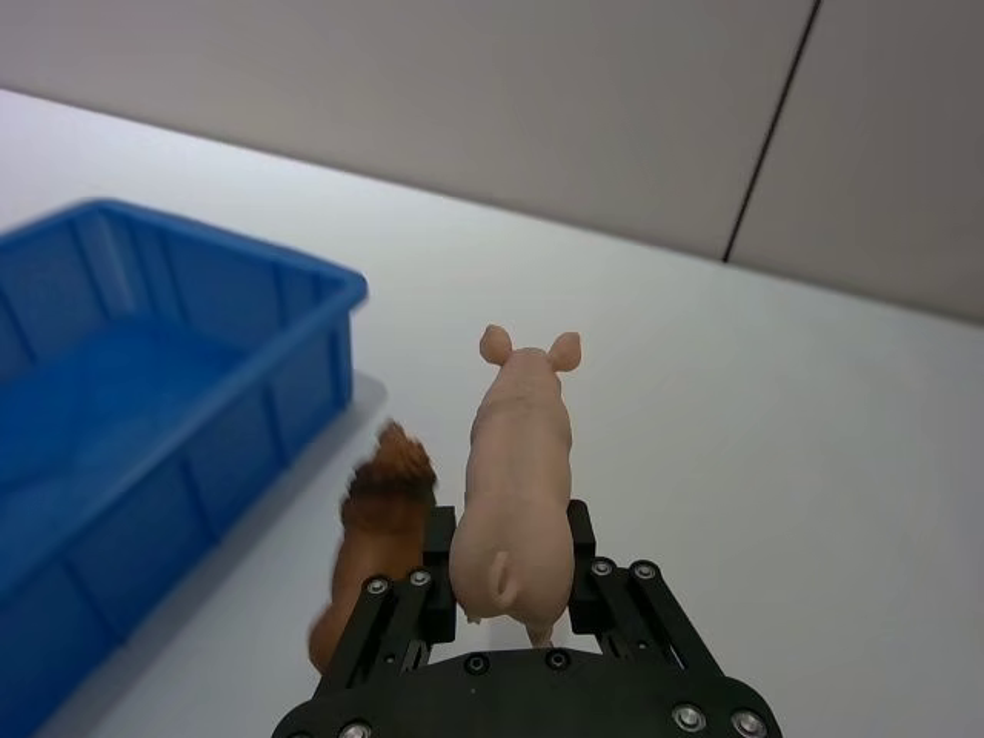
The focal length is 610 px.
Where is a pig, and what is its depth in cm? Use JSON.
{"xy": [511, 545], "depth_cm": 14.4}
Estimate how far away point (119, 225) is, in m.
0.329
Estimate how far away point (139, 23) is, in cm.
56.3
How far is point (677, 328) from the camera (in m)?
0.413
